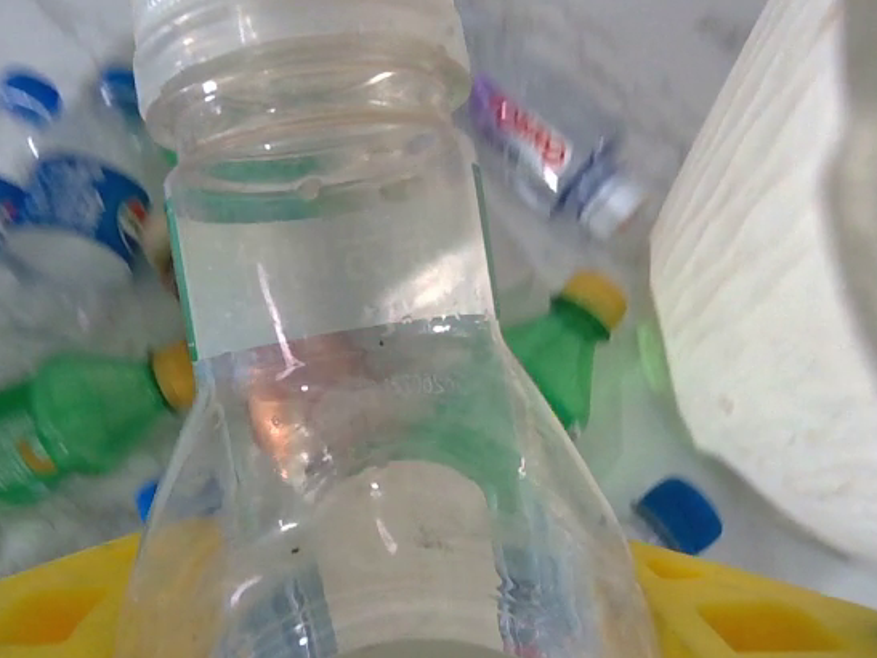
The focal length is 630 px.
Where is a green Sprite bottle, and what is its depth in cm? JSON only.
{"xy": [2, 446], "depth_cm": 25.4}
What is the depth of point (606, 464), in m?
0.29
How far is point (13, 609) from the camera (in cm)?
6.6
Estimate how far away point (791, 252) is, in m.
0.15
